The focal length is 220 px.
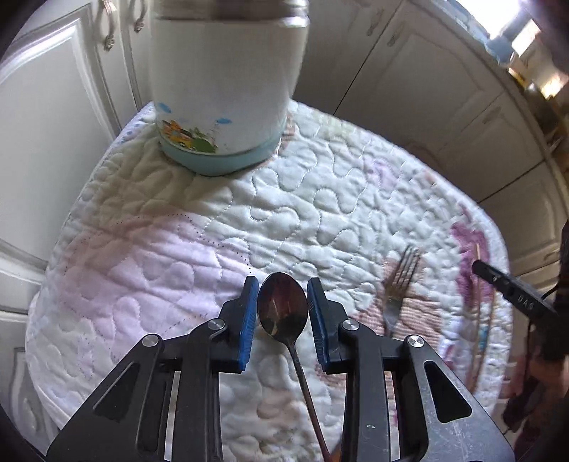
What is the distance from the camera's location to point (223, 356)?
0.067 metres

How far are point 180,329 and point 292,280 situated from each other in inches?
2.89

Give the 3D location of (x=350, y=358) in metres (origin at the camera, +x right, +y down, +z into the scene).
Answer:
(0.025, 0.045, 0.066)

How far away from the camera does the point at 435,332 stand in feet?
0.500

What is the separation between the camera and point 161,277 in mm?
118

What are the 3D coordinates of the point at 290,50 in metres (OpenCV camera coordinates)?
(0.004, -0.094, 0.084)

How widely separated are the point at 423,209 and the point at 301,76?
26.40 inches

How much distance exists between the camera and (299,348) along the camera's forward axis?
0.123 meters

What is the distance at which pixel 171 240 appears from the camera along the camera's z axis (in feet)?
0.419

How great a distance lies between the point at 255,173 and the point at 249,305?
3.98 inches

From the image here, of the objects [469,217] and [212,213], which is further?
[469,217]

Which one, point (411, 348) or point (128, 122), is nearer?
point (411, 348)

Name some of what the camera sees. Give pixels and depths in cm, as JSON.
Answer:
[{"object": "quilted table cover", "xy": [320, 199], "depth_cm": 16.5}, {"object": "fork", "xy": [400, 281], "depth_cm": 15.8}, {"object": "metal spoon", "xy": [283, 307], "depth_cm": 11.3}, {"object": "white utensil jar", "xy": [220, 81], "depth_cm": 8.5}]

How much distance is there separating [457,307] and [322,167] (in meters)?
0.206

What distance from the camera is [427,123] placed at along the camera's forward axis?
1.996 feet

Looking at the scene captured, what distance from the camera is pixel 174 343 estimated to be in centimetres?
6.7

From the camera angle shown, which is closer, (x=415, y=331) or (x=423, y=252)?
(x=415, y=331)

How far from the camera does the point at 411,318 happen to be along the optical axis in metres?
0.151
